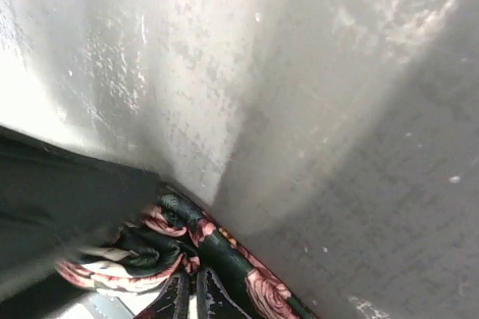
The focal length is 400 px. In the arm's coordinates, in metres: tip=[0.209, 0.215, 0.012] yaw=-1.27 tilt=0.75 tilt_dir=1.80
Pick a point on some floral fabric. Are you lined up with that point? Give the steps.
Floral fabric: at (175, 237)
Spot straight below the gripper: (206, 263)
Offset right in the image: about -0.006 m
Offset up in the image: about 0.019 m
Image right, in the arm's axes = (cos(yaw), sin(yaw)) = (cos(-1.27), sin(-1.27)) = (0.296, -0.955)
Image up, in the arm's axes = (-sin(yaw), cos(yaw)) = (0.955, 0.296)
Move = offset right * image right + offset up * image up = -0.006 * (0.296, -0.955) + 0.019 * (0.955, 0.296) = (0.016, 0.011) m
Goal = tip + move = (0.209, 0.215) + (0.016, 0.011) = (0.225, 0.226) m
Length of the move = sqrt(0.016^2 + 0.011^2) = 0.019 m
Lined up (within 0.02 m)? 0.019 < 0.02, so yes
